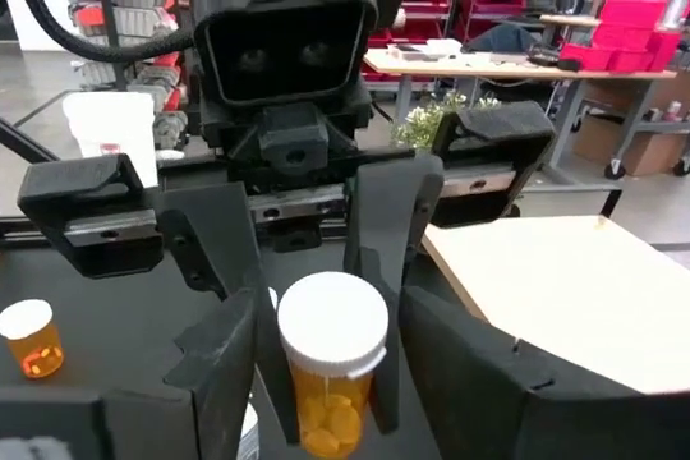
In this photo, which way should my eyes move to go from the tiny translucent orange pill bottle located at <26, 327> to the white cap located at <332, 312>, right or left?
(A) left (B) right
B
Would the white cap located at <332, 312> need a longer hook than the tiny translucent orange pill bottle located at <26, 327> to pull it in to the camera?
(A) yes (B) no
B
Does dragging the tiny translucent orange pill bottle located at <26, 327> leftward take it away from the middle of the image?
(A) no (B) yes
B
